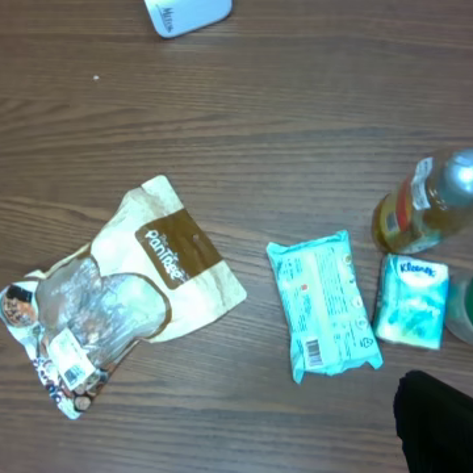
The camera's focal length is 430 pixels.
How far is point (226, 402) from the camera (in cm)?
40.6
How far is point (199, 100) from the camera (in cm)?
46.9
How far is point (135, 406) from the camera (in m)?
0.421
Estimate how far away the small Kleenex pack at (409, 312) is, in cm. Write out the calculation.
True size ≈ 7.5 cm
Opposite edges: (405, 344), (418, 258)
Size in pixels = √((418 − 405)² + (344 − 258)²) = 87 px
Distance = focal length × true size ÷ size in pixels = 430 × 7.5 ÷ 87 = 37.1 cm
